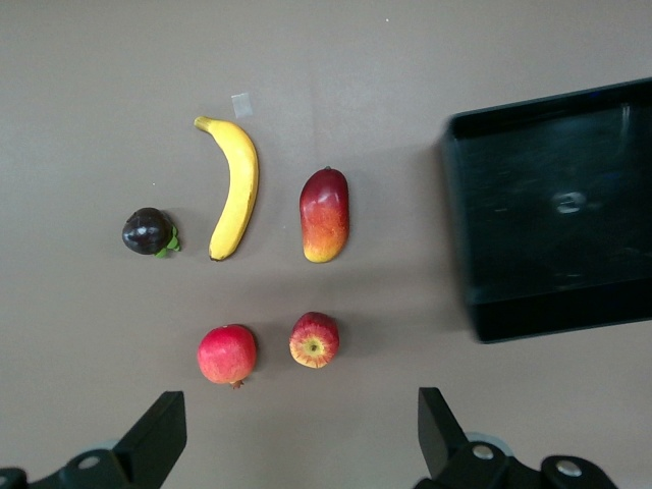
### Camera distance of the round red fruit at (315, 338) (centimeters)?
51.2

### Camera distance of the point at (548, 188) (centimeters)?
52.4

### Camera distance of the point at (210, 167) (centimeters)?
53.9

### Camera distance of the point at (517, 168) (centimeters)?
52.1

